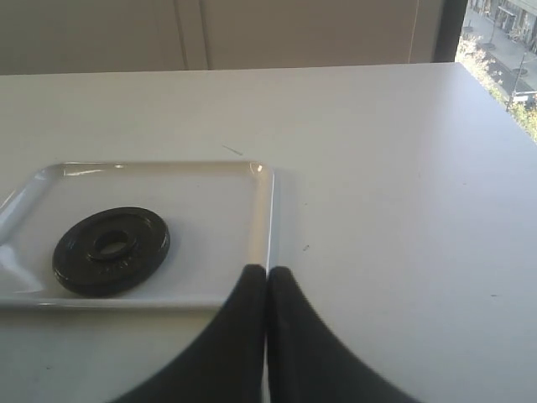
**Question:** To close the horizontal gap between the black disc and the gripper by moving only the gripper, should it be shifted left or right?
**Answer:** left

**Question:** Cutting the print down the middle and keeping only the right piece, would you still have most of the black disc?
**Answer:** no

